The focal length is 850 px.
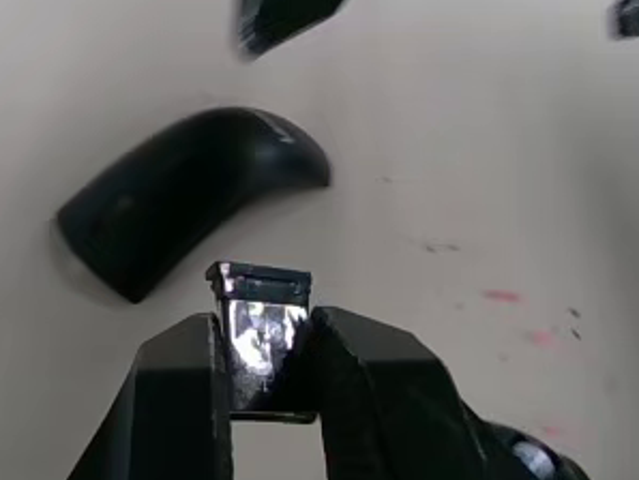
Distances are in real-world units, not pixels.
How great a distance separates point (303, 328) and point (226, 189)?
21.2cm

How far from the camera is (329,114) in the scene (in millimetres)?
375

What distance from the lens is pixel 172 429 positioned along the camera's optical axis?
0.236 ft

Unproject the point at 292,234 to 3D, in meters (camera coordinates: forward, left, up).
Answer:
(0.325, 0.011, 0.002)

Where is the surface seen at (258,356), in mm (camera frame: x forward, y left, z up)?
(100, 7, -14)

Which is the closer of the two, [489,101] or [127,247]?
[127,247]

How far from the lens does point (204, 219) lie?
0.305 meters

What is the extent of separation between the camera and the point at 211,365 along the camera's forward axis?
0.083 m

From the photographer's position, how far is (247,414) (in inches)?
3.83

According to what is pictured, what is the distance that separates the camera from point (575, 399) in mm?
282

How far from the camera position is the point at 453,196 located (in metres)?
0.345

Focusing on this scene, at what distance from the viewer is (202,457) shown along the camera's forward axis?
0.069 metres

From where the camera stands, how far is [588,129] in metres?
0.378

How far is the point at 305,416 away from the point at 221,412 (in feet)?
0.082

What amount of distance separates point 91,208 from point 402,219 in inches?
4.71

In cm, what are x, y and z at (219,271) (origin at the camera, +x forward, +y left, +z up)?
(10.7, 1.3, -0.4)

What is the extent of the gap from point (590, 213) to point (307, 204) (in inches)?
4.27

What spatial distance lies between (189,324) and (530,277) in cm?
23.8

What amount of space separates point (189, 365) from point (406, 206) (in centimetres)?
26.2
